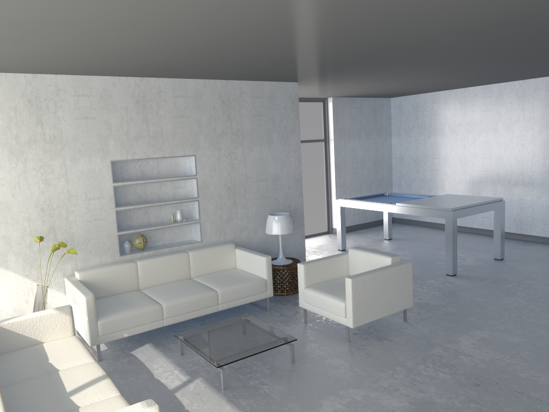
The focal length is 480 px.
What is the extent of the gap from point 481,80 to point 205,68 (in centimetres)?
450

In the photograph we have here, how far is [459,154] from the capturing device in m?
8.29

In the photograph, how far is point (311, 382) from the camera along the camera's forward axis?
3520mm

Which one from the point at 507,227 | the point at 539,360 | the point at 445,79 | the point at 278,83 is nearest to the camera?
the point at 539,360

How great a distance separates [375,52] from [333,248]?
4.13m

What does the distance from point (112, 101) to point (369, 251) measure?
294 centimetres

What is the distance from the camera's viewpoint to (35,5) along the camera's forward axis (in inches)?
91.8

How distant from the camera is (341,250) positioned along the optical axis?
752cm

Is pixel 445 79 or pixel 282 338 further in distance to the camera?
pixel 445 79

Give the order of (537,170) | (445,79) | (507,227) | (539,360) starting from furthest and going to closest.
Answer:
(507,227) → (537,170) → (445,79) → (539,360)

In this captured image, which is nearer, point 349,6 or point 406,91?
point 349,6

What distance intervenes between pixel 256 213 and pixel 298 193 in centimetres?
68

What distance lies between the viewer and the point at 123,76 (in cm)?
475

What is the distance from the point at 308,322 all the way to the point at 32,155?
3.03m

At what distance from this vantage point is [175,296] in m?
4.48

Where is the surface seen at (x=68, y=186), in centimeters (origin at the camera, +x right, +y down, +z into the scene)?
(-198, -19, 456)

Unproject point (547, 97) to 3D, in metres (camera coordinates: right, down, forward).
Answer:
(4.01, -1.59, 6.98)

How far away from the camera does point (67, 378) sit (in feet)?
9.76

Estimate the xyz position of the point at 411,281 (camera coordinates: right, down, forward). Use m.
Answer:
(1.29, 0.71, 4.46)

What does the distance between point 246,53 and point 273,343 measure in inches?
92.6

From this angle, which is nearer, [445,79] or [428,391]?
[428,391]

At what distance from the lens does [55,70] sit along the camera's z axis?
13.8 feet

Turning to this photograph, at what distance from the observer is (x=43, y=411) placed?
103 inches
